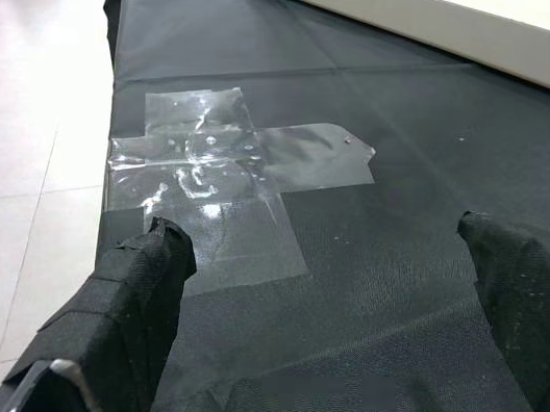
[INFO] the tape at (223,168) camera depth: 0.205 m
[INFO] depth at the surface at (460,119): 0.256 m
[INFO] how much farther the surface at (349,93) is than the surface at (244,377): 0.152 m
